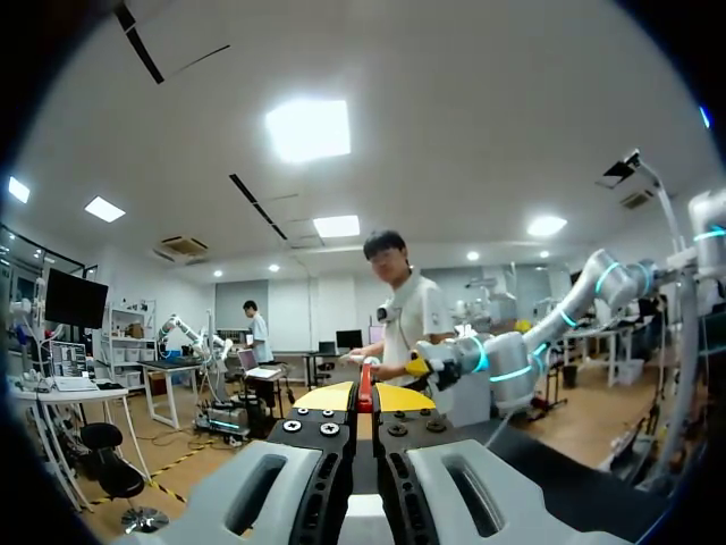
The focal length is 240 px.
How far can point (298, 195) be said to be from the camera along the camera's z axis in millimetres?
2453

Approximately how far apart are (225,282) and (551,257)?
27.073 feet

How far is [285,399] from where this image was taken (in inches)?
135.44

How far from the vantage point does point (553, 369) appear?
3.241 m

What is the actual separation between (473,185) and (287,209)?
2.229 metres

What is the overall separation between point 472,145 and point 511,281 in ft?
14.264

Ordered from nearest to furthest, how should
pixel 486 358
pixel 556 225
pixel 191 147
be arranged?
pixel 486 358, pixel 191 147, pixel 556 225

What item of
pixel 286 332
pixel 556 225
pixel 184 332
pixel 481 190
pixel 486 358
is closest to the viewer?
pixel 486 358

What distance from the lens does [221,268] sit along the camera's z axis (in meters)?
4.199

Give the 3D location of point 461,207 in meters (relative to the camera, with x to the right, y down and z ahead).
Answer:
(1.243, -0.983, 2.951)

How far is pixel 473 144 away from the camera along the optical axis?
5.876ft

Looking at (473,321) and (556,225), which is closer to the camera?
(473,321)

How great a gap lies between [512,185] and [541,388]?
290.7cm

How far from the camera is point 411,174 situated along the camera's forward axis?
2.264 m

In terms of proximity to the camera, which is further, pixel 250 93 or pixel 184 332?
pixel 184 332

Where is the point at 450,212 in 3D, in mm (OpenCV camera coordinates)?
(1151, -944, 3125)

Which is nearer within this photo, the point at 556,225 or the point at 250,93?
the point at 250,93

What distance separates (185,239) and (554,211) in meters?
5.922

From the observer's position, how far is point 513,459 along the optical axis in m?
0.422

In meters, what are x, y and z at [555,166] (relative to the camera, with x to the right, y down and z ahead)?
(2.151, -1.316, 1.903)

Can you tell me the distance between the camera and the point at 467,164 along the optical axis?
206.9 cm

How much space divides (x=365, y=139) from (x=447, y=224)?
2.134 m

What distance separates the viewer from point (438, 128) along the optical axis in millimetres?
1631
